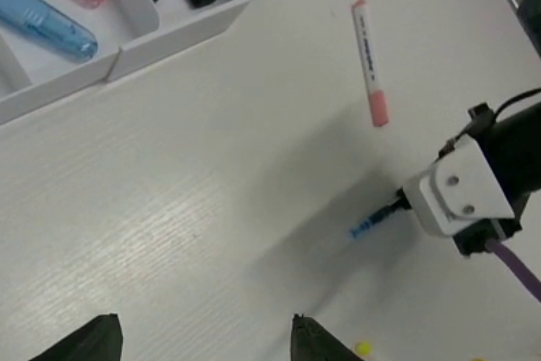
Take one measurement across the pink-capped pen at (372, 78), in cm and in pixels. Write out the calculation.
True span: about 12.4 cm
Opposite edges: (357, 2), (382, 127)
Span in the image = sqrt((382 - 357)^2 + (127 - 2)^2) = 127 px
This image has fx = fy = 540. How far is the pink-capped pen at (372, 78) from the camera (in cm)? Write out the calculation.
Distance = focal length * true span / span in the image = 540 * 12.4 / 127 = 52.7 cm
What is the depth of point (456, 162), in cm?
31.5
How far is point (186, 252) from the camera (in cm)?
38.5
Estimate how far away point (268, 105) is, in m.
0.44
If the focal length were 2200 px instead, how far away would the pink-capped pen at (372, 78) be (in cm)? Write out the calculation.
Distance = focal length * true span / span in the image = 2200 * 12.4 / 127 = 214.8 cm
